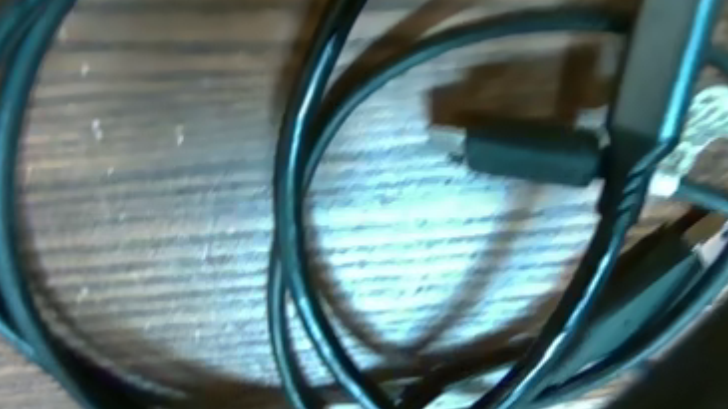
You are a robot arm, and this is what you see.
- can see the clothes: No.
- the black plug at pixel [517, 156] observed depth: 0.10 metres.
